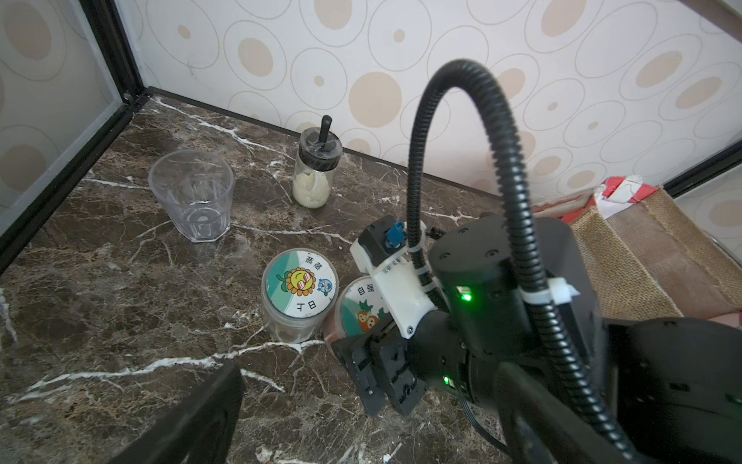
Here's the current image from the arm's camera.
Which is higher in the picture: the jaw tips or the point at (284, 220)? the point at (284, 220)
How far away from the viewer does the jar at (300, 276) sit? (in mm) 290
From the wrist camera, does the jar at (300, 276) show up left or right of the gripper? left
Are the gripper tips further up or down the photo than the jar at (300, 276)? down
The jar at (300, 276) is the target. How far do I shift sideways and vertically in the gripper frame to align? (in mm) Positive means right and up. [-76, -84]
